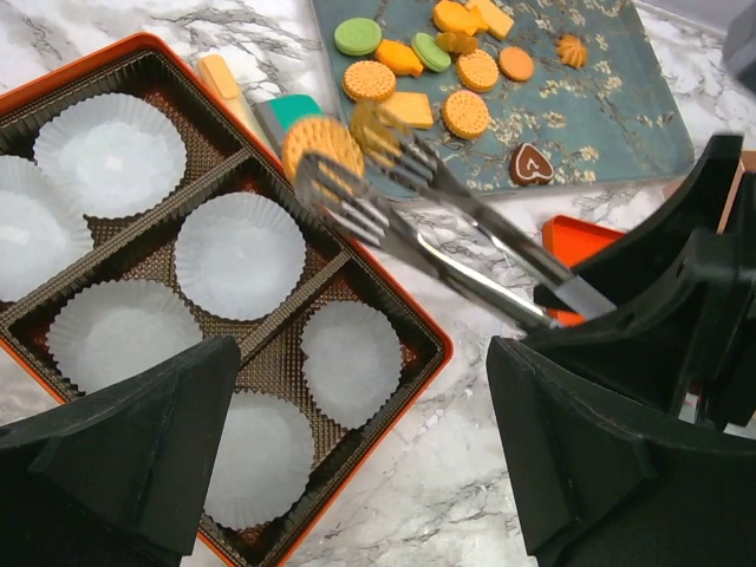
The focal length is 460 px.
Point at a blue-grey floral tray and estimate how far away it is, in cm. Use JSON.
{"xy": [605, 121], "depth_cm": 54.3}
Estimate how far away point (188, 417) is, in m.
0.111
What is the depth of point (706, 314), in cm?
14.4
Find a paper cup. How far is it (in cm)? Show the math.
Position in the image: (111, 150)
Endpoints: (70, 194), (157, 110)
Size in the image = sqrt((157 - 70)^2 + (194 - 110)^2) = 121 px
True size ≈ 8.9 cm
Distance from the camera = focal length * true size / size in the image = 460 * 8.9 / 121 = 33.8 cm
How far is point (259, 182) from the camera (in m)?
0.358
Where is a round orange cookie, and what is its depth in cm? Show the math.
Position in the image: (466, 115)
Endpoints: (444, 103), (487, 125)
Size in the image = sqrt((487 - 444)^2 + (125 - 103)^2) = 48 px
True size ≈ 4.8 cm
Distance from the camera = focal length * true size / size in the image = 460 * 4.8 / 48 = 46.0 cm
